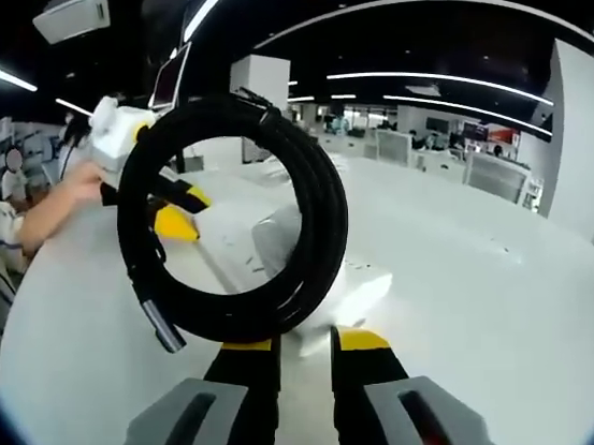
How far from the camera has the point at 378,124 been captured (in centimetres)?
464.0

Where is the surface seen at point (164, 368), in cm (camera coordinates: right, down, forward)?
(-8.0, 8.5, 9.8)

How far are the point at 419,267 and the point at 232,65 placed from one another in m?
5.92

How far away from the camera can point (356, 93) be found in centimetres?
469.5

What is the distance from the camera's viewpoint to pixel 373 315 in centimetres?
14.9

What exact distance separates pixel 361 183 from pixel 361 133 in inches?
159.54

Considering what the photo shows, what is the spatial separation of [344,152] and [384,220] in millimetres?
2615

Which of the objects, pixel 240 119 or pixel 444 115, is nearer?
pixel 240 119

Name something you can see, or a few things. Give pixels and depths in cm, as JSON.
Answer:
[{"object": "charger", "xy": [352, 300], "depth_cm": 12.2}]

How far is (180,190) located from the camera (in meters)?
0.25

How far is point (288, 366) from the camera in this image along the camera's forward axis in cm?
11.2

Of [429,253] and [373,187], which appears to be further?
[373,187]

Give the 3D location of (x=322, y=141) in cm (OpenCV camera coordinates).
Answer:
(34.8, -113.6, 300.9)

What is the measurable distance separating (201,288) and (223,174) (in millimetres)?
456

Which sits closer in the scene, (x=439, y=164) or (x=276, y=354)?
(x=276, y=354)

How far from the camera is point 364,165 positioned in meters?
0.77

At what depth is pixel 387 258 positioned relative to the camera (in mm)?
222

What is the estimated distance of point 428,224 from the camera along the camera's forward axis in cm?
30.9
